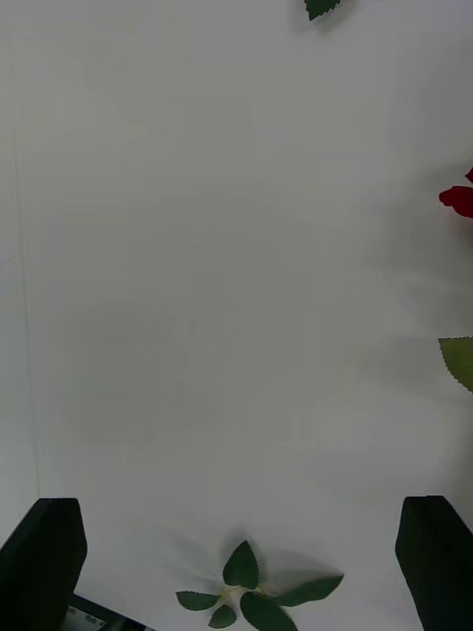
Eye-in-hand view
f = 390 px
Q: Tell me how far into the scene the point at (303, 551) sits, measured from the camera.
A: 331mm.
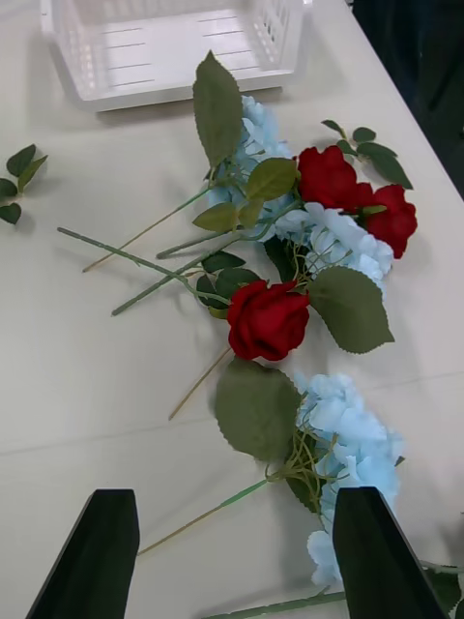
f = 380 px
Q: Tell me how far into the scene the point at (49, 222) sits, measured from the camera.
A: 493mm.
